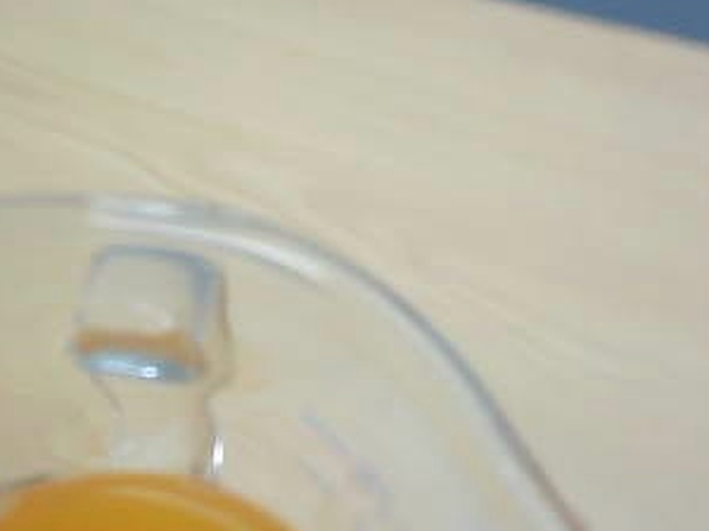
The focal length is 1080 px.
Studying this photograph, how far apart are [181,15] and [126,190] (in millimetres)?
152

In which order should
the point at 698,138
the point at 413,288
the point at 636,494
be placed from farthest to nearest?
the point at 698,138
the point at 413,288
the point at 636,494

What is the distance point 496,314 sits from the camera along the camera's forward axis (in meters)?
0.42

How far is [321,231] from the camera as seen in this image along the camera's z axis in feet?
1.48

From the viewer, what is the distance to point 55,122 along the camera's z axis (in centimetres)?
50.6

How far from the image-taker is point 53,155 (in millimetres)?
485

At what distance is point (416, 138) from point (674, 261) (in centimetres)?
12.5

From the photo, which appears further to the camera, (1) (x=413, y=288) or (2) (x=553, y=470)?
(1) (x=413, y=288)

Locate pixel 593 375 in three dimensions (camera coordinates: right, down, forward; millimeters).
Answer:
(84, 39, 397)

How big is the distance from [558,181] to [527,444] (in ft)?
0.48

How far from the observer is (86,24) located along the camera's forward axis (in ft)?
1.88

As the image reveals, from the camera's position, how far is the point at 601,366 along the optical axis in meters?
0.40

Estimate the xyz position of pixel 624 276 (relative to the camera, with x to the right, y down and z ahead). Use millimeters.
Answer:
(103, 4, 435)

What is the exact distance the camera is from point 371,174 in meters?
0.48

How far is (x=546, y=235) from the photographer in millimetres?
452

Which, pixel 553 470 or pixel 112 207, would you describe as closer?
pixel 553 470

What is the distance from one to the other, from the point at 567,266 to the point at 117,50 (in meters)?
0.26

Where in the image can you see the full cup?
(112, 527)
